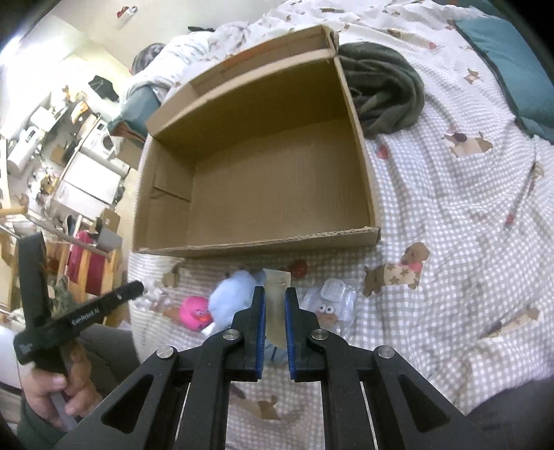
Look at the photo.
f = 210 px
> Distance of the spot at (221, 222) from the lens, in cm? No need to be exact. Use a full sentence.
The spot at (221, 222) lies at roughly 30cm from the camera.
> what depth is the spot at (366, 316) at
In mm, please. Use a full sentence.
Relative to the camera, the spot at (366, 316) sits at a depth of 164mm.
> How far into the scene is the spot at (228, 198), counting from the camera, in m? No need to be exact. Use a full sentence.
The estimated depth of the spot at (228, 198) from the camera is 0.30m.
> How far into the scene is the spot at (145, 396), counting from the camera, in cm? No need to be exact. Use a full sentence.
The estimated depth of the spot at (145, 396) from the camera is 5cm.
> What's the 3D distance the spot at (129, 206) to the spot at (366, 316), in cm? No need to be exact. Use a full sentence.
Between the spot at (129, 206) and the spot at (366, 316), the distance is 231cm.
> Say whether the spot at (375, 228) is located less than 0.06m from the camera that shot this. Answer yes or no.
No.
